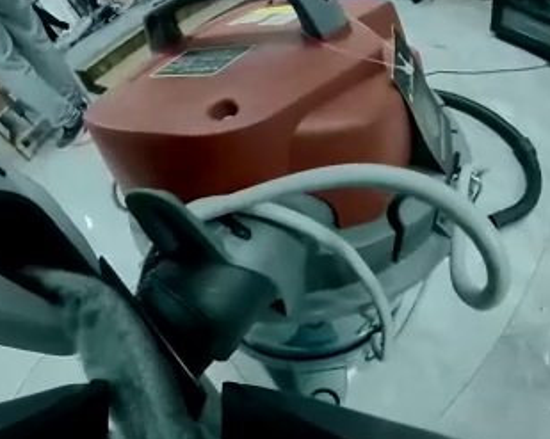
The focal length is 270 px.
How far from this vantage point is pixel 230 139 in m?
0.11

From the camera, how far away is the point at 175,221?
0.324 feet

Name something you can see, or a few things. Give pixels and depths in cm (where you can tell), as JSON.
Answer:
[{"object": "dark grey dust bag", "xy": [141, 381]}, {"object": "black inlet fitting", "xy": [202, 287], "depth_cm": 10.9}, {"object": "grey hose", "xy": [456, 208]}, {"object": "red vacuum cleaner", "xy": [285, 96], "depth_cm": 11.4}]

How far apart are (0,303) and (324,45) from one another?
0.20 meters

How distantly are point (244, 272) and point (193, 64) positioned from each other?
0.13 m

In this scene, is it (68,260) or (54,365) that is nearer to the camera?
(68,260)

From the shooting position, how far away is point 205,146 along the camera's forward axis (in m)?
0.11

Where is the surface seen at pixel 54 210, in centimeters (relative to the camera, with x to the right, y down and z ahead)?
(-11.9, -0.8, 11.4)

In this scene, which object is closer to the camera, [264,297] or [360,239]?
[264,297]

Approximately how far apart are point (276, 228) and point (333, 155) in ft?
0.13

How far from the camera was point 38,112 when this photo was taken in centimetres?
90.1

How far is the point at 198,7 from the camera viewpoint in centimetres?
168.8

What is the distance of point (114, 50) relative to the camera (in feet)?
4.53

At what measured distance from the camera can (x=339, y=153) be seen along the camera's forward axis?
0.12 meters

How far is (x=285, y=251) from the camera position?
126mm

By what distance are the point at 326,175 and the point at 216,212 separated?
44 millimetres

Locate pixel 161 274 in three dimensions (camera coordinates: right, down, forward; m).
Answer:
(-0.050, 0.025, 0.112)
